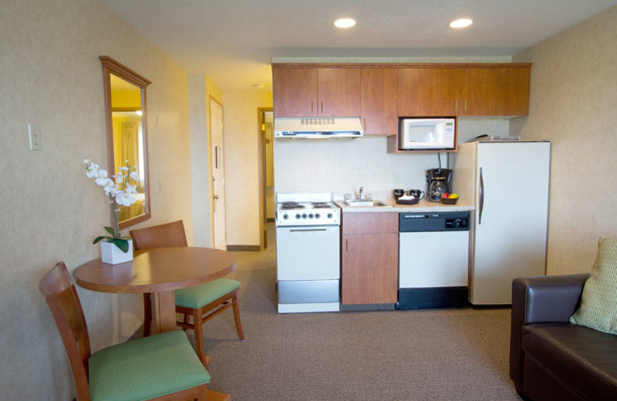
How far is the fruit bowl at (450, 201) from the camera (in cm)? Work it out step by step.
Opposite edges: (440, 199), (458, 200)
Actual size ≈ 16.3 cm
Size in pixels = √((458 − 440)² + (200 − 199)²) = 18 px
Focal length ≈ 380 px
Distance = focal length × actual size ÷ size in pixels = 380 × 16.3 ÷ 18 = 344.1 cm
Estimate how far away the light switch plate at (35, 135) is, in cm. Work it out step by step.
Opposite edges: (33, 124), (35, 150)
Actual size ≈ 12.4 cm
Size in pixels = √((35 − 33)² + (150 − 124)²) = 26 px
Distance = focal length × actual size ÷ size in pixels = 380 × 12.4 ÷ 26 = 181.2 cm
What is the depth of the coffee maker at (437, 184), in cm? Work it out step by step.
Opposite edges: (438, 167), (438, 200)
Actual size ≈ 32.8 cm
Size in pixels = 200 − 167 = 33 px
Distance = focal length × actual size ÷ size in pixels = 380 × 32.8 ÷ 33 = 377.7 cm
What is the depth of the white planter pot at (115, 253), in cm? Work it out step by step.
Opposite edges: (100, 252), (133, 252)
Actual size ≈ 18.5 cm
Size in pixels = 133 − 100 = 33 px
Distance = focal length × actual size ÷ size in pixels = 380 × 18.5 ÷ 33 = 213.0 cm
